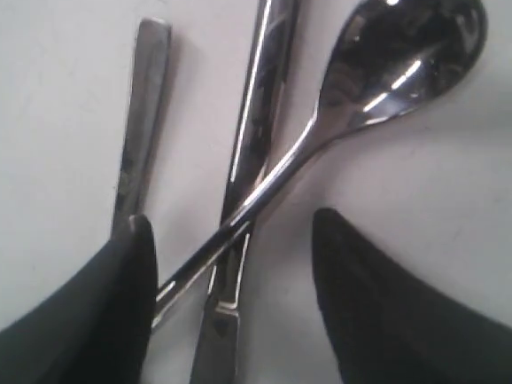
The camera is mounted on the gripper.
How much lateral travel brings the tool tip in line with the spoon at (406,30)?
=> Right by 4.6 cm.
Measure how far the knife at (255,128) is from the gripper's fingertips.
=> About 4.1 cm.
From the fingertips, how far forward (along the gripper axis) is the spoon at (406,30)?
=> About 1.3 cm.
